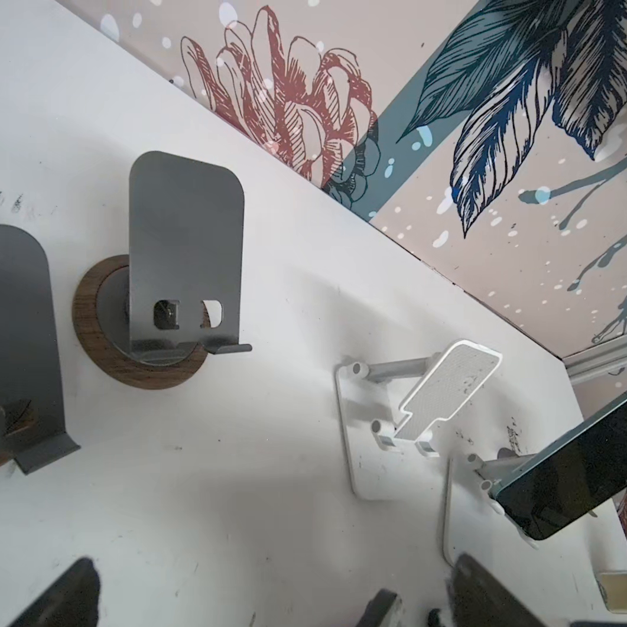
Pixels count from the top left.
In the picture, would the white stand at x=402, y=466 be moved right or left to get to the grey stand at x=185, y=195?

left

In the image, going from the white stand at x=402, y=466 to the grey stand at x=185, y=195, is the direction up or down?

up

Depth check: is the white stand at x=402, y=466 closer to or farther from the camera than the grey stand at x=185, y=195 is? Answer closer or farther.

farther

